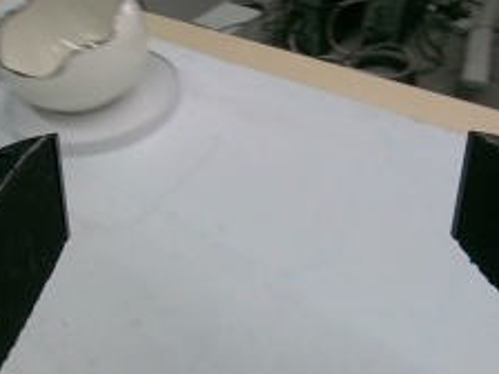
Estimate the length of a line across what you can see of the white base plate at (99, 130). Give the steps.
True span ~ 14.6 cm
Edge pixels: (22, 133), (178, 88)
Apparent span = sqrt((178 - 22)**2 + (133 - 88)**2) = 162 px
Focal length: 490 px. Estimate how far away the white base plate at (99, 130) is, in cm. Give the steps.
Depth = focal length * true span / apparent span = 490 * 14.6 / 162 = 44.2 cm
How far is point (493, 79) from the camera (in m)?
1.56
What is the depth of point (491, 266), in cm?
8.9
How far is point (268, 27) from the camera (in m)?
1.82
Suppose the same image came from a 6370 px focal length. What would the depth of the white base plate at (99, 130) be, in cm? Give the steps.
Depth = focal length * true span / apparent span = 6370 * 14.6 / 162 = 574.1 cm
